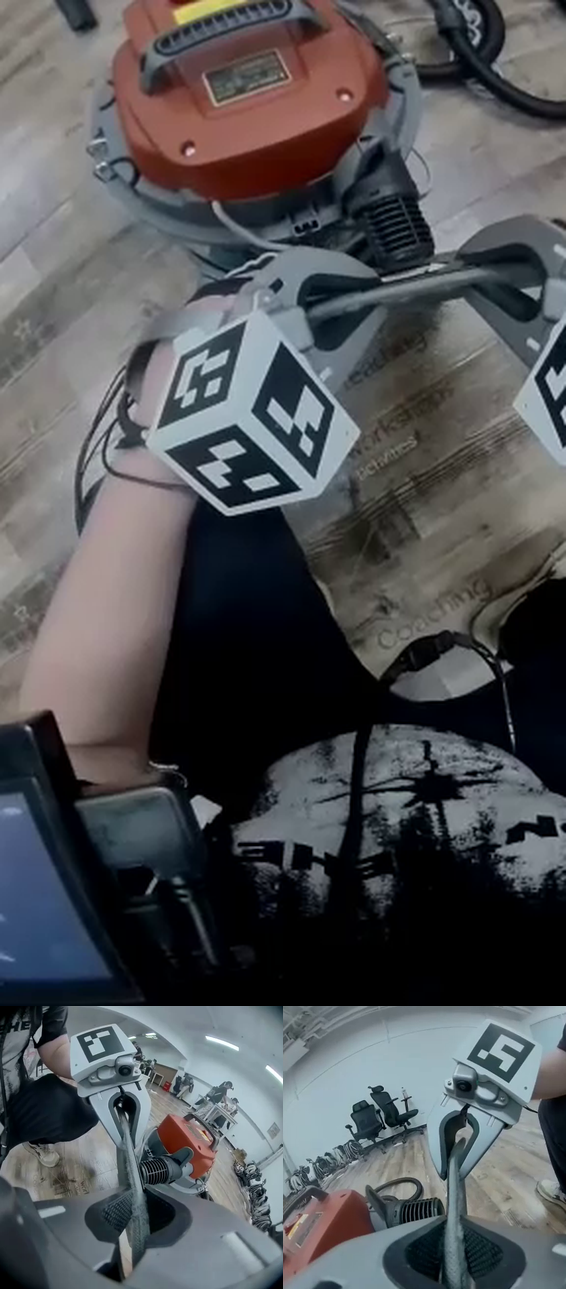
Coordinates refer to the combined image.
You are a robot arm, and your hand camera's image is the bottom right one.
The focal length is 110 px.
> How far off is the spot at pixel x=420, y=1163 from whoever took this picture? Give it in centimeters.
Around 114.1 cm
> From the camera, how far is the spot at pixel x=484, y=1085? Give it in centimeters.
Around 11.0 cm
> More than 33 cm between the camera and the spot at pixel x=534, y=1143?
Yes
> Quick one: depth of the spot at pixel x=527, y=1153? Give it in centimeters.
Around 66.6 cm
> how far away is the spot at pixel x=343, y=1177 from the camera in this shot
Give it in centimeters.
Around 169.8 cm
